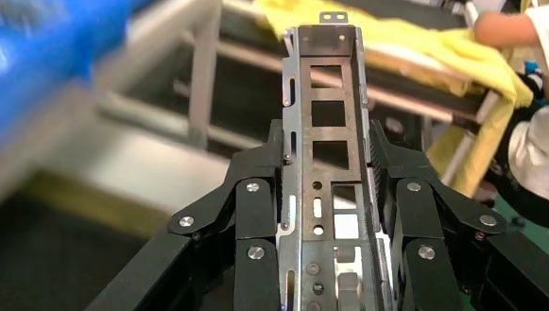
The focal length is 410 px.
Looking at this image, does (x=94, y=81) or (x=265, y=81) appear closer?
(x=94, y=81)

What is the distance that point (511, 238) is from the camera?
0.097m

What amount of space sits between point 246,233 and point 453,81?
1015 millimetres

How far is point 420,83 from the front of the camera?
1019 mm

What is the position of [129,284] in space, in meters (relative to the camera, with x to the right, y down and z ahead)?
(-0.031, 0.027, 0.092)

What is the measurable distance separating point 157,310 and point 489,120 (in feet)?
3.570

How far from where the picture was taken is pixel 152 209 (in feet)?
1.631

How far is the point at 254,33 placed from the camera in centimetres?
99.6

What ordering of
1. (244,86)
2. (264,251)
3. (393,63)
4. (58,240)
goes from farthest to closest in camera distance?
1. (244,86)
2. (393,63)
3. (58,240)
4. (264,251)

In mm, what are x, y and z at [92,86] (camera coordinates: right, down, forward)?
(-139, -53, 321)

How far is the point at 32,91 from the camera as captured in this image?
10.09 inches

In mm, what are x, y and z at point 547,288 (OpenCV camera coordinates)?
(57, 28, 84)

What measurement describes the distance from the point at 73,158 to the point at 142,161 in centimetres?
8.1

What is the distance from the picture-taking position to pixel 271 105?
1.396 m

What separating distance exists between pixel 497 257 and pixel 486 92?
1046 millimetres

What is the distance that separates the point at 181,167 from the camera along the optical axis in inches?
22.42

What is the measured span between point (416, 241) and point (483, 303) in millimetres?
28

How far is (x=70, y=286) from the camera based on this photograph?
410mm

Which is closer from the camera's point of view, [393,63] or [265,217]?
[265,217]

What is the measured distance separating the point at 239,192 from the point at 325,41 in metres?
0.094

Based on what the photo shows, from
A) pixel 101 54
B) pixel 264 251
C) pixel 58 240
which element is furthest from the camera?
pixel 58 240

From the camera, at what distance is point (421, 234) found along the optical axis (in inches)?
3.92

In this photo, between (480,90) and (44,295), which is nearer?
(44,295)
